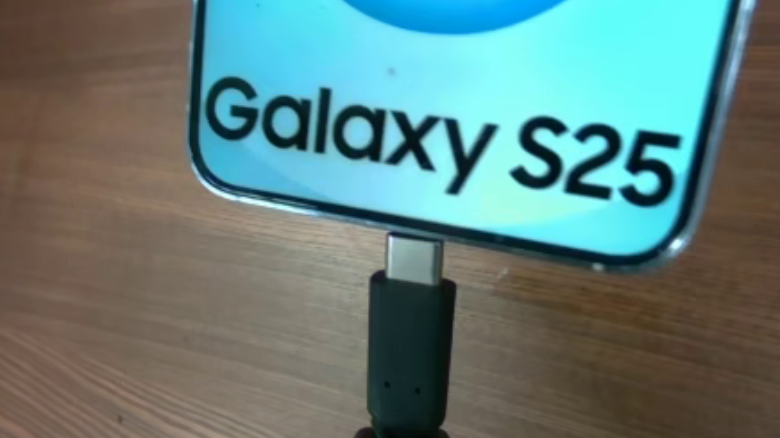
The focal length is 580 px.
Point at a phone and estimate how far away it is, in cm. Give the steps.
Position in the image: (464, 75)
Endpoints: (192, 96), (729, 96)
Apparent size = 729 - 192 = 537 px
Physical size ~ 6.9 cm
Distance from the camera = focal length * physical size / apparent size = 580 * 6.9 / 537 = 7.5 cm
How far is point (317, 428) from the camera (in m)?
0.36
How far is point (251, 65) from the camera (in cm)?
7.9
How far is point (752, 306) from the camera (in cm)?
27.8
